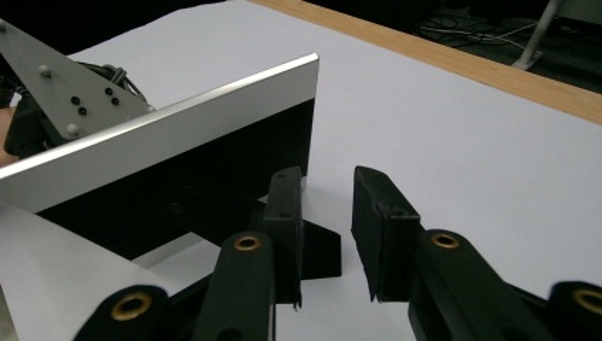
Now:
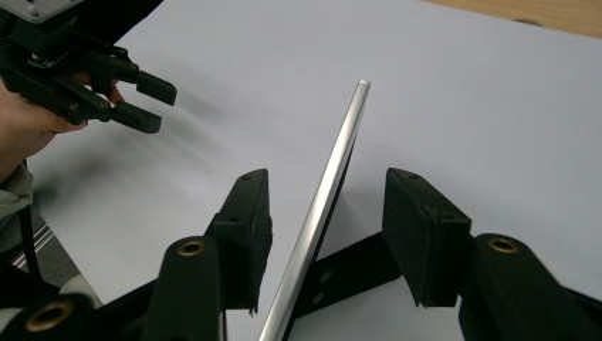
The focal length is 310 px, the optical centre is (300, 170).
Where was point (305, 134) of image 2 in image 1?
hidden
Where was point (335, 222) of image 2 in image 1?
hidden
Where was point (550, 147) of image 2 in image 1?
[492, 182]
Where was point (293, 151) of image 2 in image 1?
hidden
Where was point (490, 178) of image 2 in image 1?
[436, 202]
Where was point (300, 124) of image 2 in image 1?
hidden
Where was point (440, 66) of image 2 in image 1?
[403, 103]
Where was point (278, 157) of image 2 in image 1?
hidden
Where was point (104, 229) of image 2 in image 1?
hidden
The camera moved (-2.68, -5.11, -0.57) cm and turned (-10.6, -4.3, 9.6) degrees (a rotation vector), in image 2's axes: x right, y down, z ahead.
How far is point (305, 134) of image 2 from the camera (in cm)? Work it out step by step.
Same point in image 1: hidden, so can't triangulate
Estimated depth ≈ 34.1 cm
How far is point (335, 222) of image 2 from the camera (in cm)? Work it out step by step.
Same point in image 1: hidden, so can't triangulate
Estimated depth ≈ 28.5 cm
